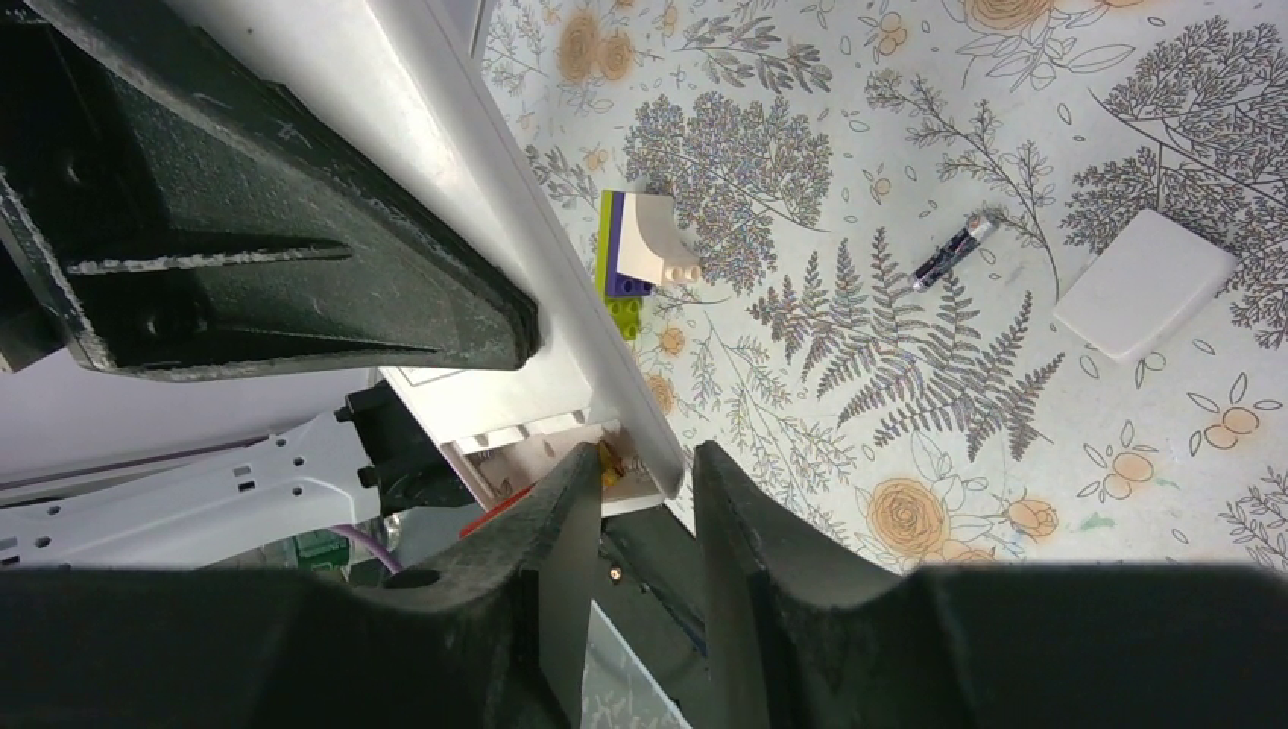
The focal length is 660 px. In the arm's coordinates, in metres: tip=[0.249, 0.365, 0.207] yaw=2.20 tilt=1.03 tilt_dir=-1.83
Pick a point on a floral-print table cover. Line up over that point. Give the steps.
Floral-print table cover: at (834, 122)
Going straight down, the gripper lands at: (646, 452)
Error right in the picture ≈ -0.076 m (measured parallel to the ground, though from here the point appears right of the landing spot)
Error up in the picture ≈ 0.113 m
Picture right, in the arm's axes = (cos(yaw), sin(yaw)) = (cos(2.20), sin(2.20)) = (-0.589, 0.808)
Picture up, in the arm's axes = (-sin(yaw), cos(yaw)) = (-0.808, -0.589)
Move = error right * picture right + error up * picture up = -0.076 * (-0.589, 0.808) + 0.113 * (-0.808, -0.589) = (-0.047, -0.128) m
New position = tip + move = (0.249, 0.365) + (-0.047, -0.128) = (0.202, 0.237) m
Length of the move = sqrt((-0.047)^2 + (-0.128)^2) = 0.136 m
Lined up before the move (within 0.02 m)? 0.136 >= 0.02, so no
